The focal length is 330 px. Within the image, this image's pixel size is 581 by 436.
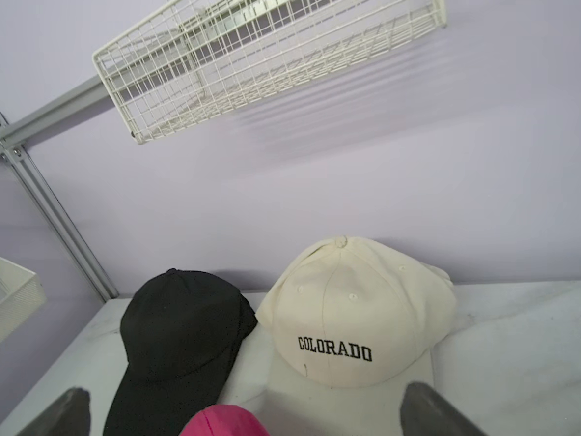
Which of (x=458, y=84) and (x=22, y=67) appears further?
(x=22, y=67)

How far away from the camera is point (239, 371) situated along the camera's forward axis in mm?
453

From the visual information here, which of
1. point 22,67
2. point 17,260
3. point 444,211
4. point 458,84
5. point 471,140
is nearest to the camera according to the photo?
point 458,84

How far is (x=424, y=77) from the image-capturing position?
37.9 centimetres

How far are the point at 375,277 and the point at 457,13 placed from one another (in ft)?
0.82

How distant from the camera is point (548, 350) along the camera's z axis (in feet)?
1.21

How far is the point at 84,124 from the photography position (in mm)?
534

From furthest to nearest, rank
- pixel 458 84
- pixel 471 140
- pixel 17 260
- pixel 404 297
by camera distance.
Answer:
pixel 17 260, pixel 471 140, pixel 458 84, pixel 404 297

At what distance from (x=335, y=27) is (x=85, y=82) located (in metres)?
0.37

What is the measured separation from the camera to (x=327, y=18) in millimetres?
364

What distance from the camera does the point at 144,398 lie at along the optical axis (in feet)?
1.36

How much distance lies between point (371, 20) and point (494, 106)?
0.15m

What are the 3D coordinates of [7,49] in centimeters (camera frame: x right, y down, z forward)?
(-47.3, -26.3, 48.6)

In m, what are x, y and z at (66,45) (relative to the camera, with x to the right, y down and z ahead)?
(-0.340, -0.243, 0.454)

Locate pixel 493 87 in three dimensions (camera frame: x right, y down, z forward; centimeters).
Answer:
(20.2, -12.4, 36.9)

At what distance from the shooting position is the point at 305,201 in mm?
499

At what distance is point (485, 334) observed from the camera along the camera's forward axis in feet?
1.31

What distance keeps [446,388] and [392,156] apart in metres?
0.24

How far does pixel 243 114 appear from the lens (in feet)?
1.48

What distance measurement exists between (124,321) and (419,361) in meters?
0.39

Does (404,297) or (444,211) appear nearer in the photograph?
(404,297)

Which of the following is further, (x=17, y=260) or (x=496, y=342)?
(x=17, y=260)

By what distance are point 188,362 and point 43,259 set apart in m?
0.47
